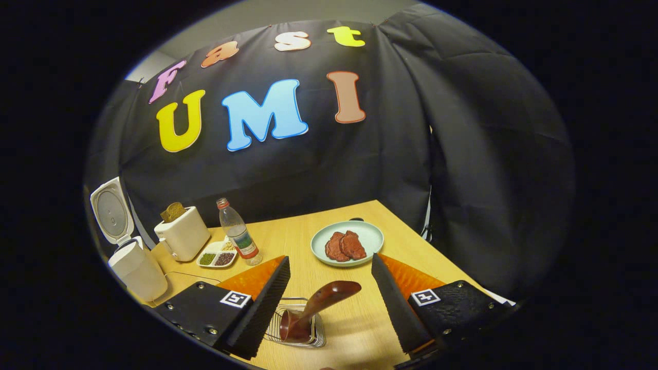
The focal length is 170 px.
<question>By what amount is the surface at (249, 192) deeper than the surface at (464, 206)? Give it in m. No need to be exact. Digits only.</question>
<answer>0.17</answer>
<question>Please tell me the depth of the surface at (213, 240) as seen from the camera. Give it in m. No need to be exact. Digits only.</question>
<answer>0.52</answer>
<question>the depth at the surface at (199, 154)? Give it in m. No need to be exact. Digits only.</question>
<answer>0.55</answer>
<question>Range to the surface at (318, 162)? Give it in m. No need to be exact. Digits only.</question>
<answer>0.66</answer>
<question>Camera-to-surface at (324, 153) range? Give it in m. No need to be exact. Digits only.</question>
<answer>0.66</answer>
